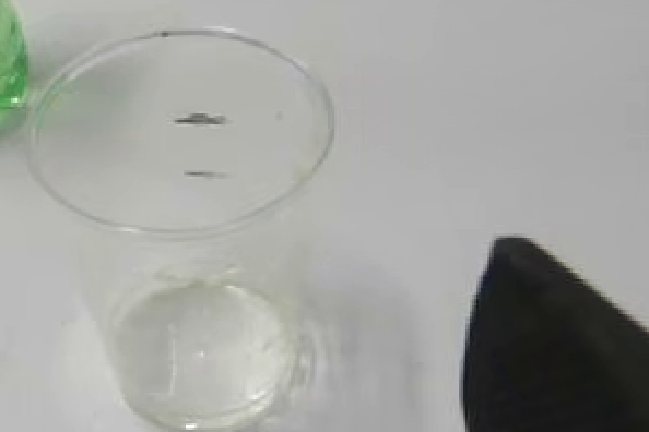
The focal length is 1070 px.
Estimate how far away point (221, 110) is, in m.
0.290
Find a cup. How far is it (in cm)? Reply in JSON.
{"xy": [178, 140], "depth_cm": 29.9}
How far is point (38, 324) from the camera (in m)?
0.322
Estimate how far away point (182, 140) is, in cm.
29.8
